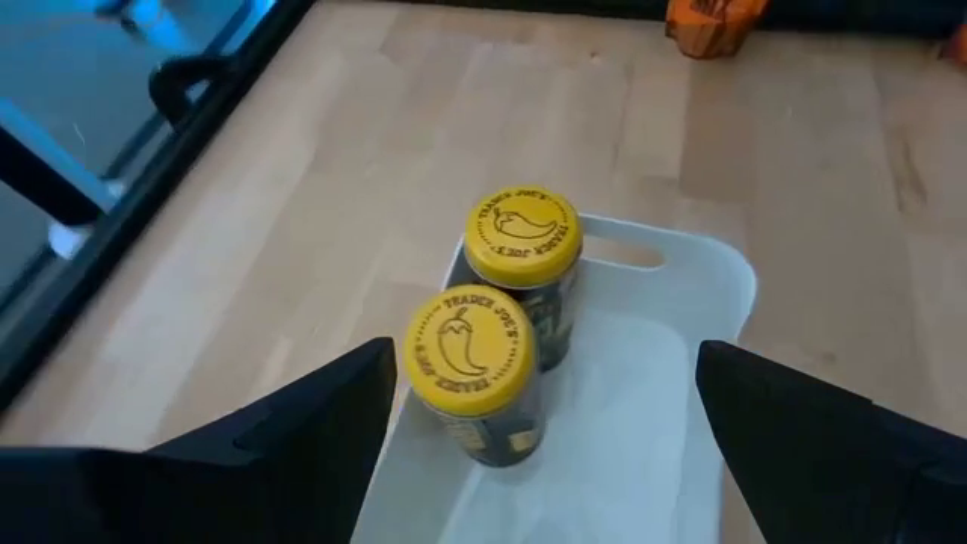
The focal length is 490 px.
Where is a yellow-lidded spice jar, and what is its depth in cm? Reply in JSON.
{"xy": [469, 345], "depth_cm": 17.6}
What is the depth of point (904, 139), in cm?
35.1
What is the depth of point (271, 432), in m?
0.064
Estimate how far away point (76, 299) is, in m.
0.332
